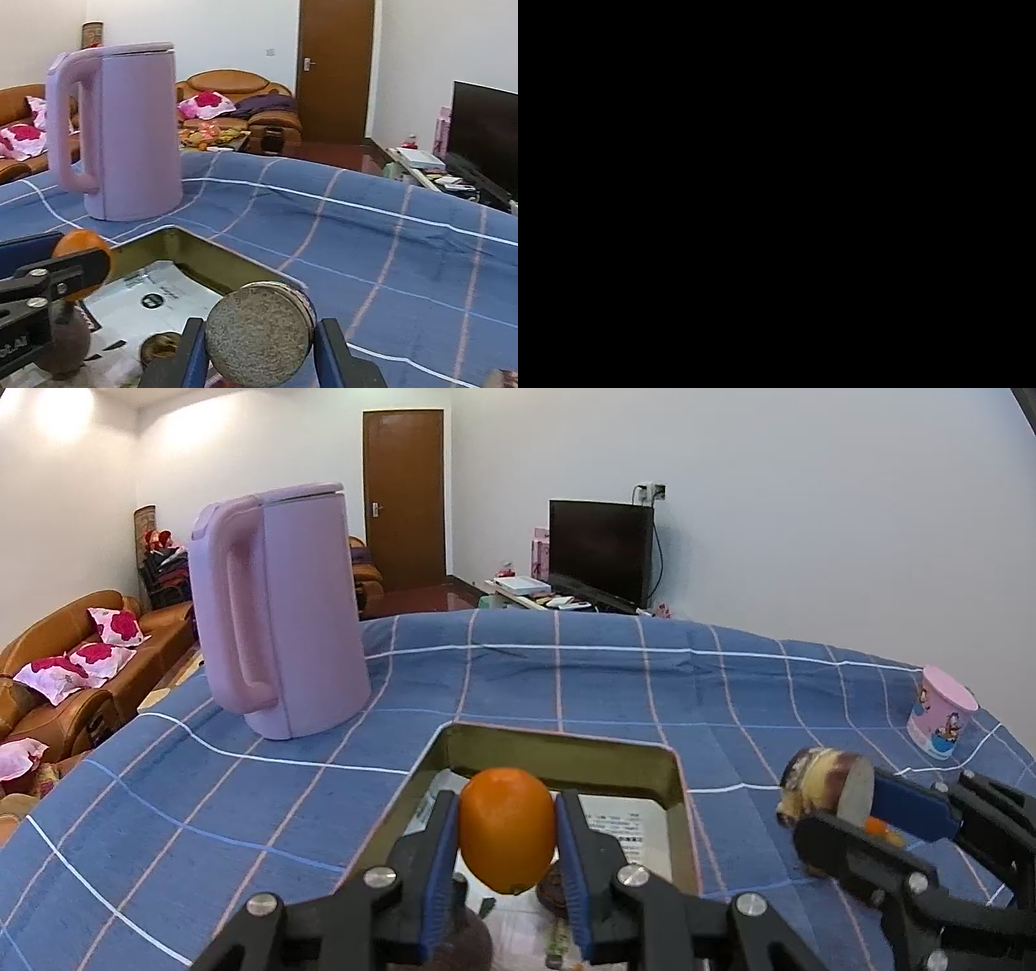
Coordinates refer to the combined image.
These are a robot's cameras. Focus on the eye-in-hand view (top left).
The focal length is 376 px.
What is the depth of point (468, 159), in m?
1.707
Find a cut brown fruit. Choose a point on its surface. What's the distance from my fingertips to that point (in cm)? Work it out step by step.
Where the fingertips would meet: at (262, 334), depth ≈ 12.9 cm
Cut brown fruit: at (259, 344), depth ≈ 10.9 cm
Ahead = object depth − fingertip depth = 10.9 − 12.9 = -2.0 cm
Right of the fingertips ≈ -0.1 cm
Down from the fingertips ≈ -0.3 cm
Straight-line distance = √(ahead² + right² + down²) = √((-2.0)² + (-0.1)² + (-0.3)²) = 2.0 cm
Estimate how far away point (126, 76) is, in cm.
37.7
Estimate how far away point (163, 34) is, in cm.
384.2
